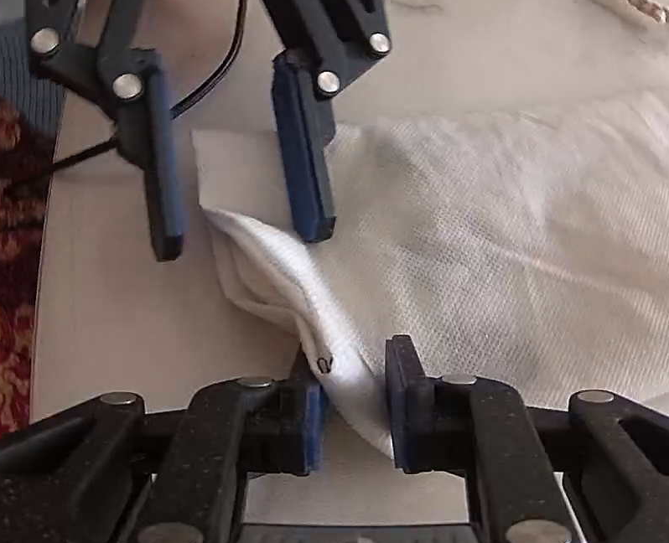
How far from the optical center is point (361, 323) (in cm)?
17.2

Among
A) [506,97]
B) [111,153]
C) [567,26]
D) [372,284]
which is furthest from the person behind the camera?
[567,26]

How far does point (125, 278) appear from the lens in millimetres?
190

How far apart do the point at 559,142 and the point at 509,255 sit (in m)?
0.06

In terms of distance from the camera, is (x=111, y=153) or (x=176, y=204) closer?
(x=176, y=204)

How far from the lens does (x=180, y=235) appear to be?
6.41 inches

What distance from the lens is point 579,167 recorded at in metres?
0.21

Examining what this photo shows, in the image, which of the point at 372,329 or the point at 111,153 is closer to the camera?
the point at 372,329

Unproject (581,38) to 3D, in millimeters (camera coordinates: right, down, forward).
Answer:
(129, -120, 292)

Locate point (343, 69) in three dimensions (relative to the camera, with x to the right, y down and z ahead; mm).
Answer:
(3, -65, 196)

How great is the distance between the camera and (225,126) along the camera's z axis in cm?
23.4

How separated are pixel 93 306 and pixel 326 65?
0.10 metres

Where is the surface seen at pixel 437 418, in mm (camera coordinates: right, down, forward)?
(17, 25, 102)

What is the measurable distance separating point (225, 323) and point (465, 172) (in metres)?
0.09

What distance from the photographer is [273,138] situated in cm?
20.6

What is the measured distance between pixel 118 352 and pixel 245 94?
0.12 meters

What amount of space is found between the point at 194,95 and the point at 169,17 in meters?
0.07

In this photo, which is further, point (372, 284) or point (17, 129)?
point (17, 129)

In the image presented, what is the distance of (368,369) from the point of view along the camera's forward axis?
0.15 m

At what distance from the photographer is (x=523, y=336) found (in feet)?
0.57

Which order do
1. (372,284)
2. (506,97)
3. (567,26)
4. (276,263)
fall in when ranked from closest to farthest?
(276,263)
(372,284)
(506,97)
(567,26)

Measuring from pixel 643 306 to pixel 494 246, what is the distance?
5.1cm

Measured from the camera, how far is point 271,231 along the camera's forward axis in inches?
6.84
